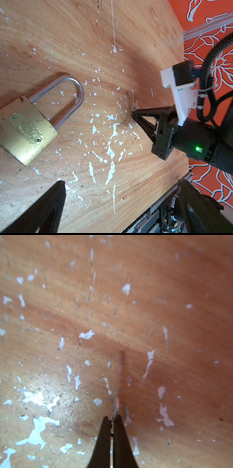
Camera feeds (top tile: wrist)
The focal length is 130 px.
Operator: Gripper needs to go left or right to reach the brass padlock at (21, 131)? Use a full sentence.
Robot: The brass padlock at (21, 131) lies to the gripper's left.
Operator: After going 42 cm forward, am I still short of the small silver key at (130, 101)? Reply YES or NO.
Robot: NO
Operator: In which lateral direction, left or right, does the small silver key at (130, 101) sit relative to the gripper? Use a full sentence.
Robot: To bring the tool in line with the small silver key at (130, 101), nudge it right.
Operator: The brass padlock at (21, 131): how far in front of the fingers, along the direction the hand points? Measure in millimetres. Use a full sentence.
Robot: Along the tool axis, the brass padlock at (21, 131) sits beyond the tool tip by 50 mm.
